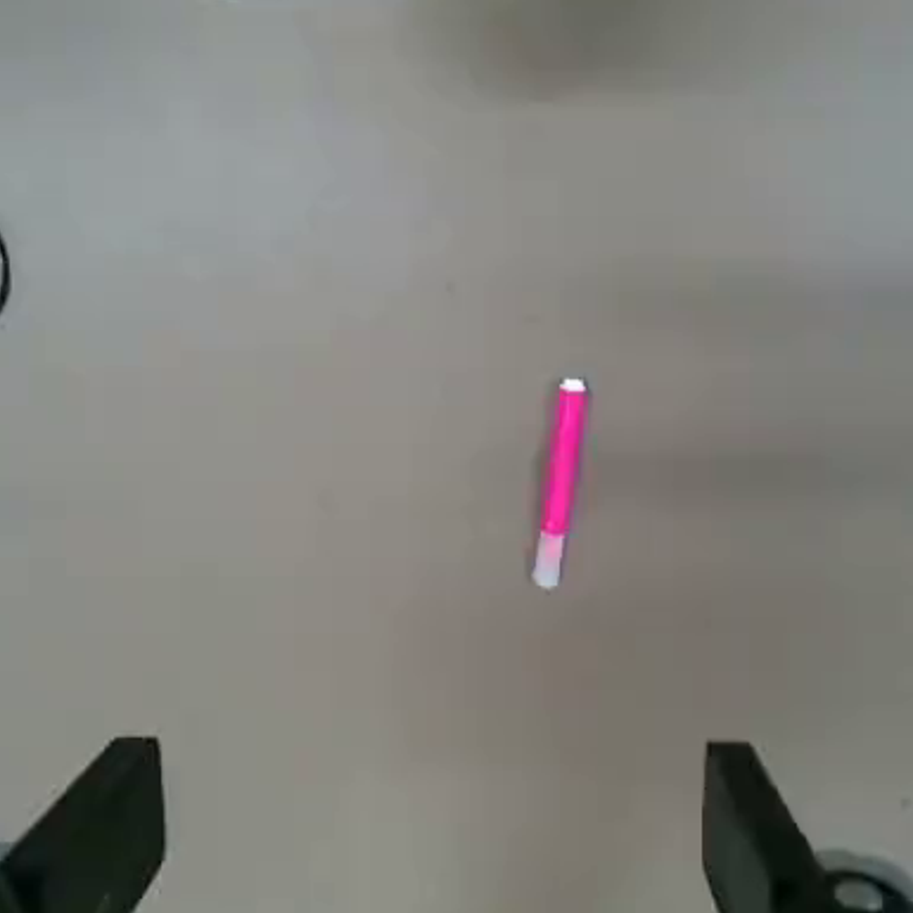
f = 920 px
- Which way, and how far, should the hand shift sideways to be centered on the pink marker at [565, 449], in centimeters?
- 4.9 centimeters right
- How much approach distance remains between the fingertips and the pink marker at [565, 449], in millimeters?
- 417 millimeters
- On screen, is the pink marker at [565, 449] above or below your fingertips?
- above
